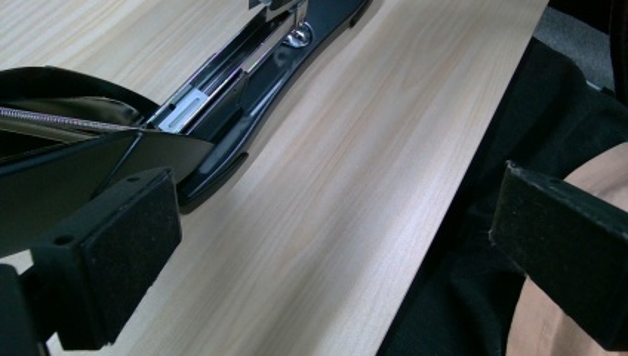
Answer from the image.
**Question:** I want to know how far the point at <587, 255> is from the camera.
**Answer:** 67 mm

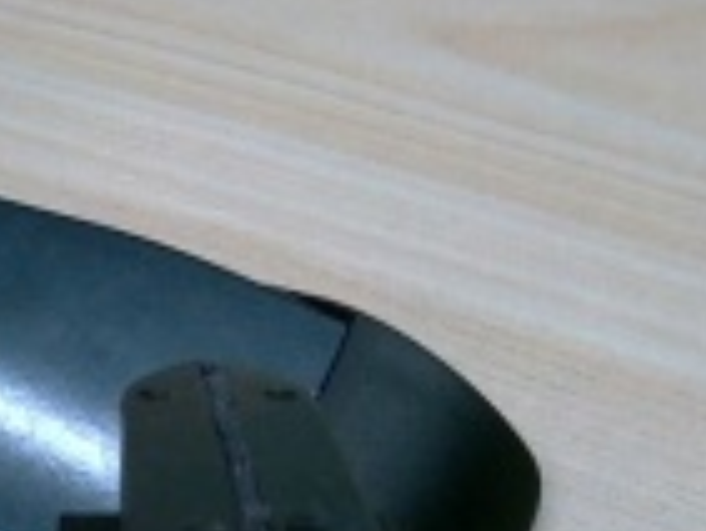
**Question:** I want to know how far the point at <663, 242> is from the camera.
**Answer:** 158 mm

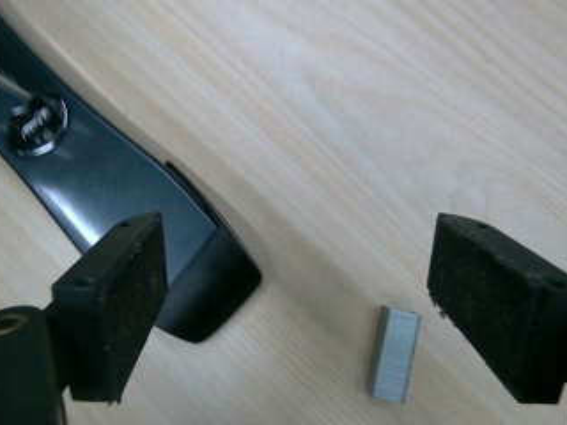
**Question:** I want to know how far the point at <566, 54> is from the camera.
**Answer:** 169 mm

